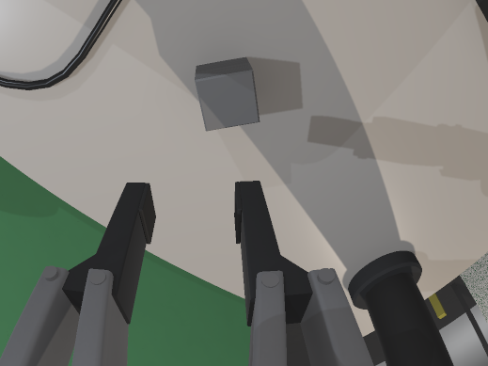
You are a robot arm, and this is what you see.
jaw tips to the surface at (434, 250) forward along the approach axis:
91 millimeters
hand lateral shift for the cube:
right: 15 millimeters
the cube along-axis offset from fingertips:
58 millimeters
forward distance from the fingertips along the approach axis to the surface at (90, 71):
85 millimeters
side shift to align with the surface at (90, 71):
left: 69 millimeters
hand lateral shift for the surface at (434, 250):
right: 268 millimeters
